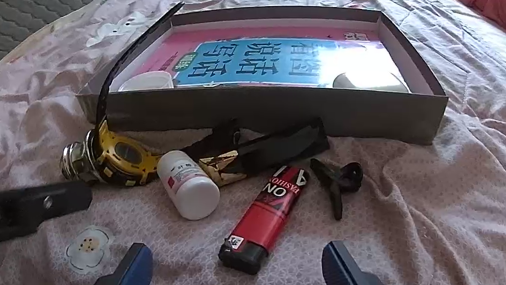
Measure the width of the red lighter from the image.
Options: 1.0 cm | 0.5 cm | 2.2 cm
2.2 cm
distance camera the shallow grey cardboard box
Options: 13.1 cm | 19.2 cm
19.2 cm
How much distance lies between the red lighter @ x=266, y=218 and the shallow grey cardboard box @ x=289, y=110, point to point?
Options: 4.8 cm | 2.8 cm | 8.0 cm
8.0 cm
